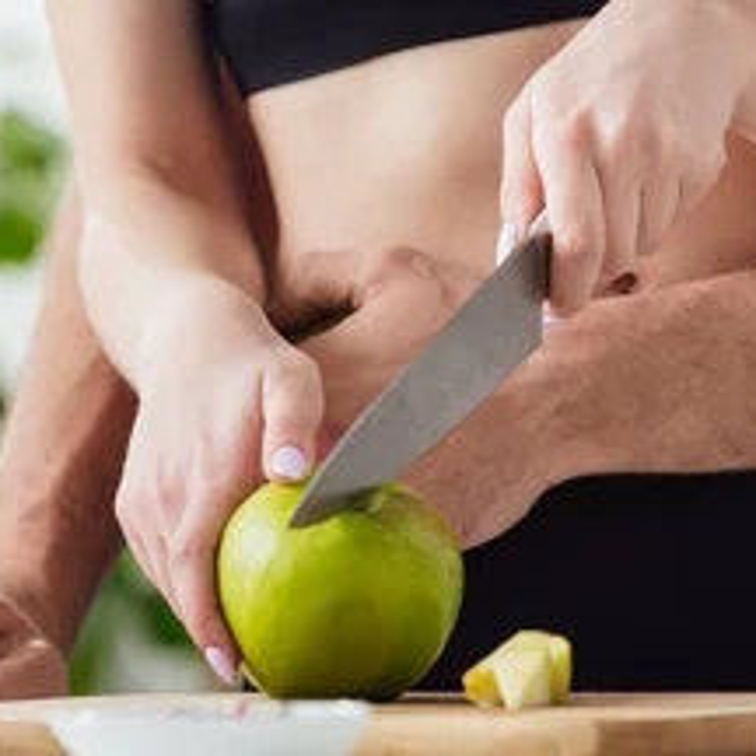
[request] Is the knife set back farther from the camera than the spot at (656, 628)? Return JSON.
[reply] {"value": false}
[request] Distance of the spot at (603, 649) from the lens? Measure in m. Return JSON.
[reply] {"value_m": 1.77}
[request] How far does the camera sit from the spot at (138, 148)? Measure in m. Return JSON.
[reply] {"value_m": 1.82}
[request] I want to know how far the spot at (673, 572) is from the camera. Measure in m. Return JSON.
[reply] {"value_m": 1.76}
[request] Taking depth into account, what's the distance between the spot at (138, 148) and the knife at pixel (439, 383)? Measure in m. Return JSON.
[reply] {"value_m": 0.39}
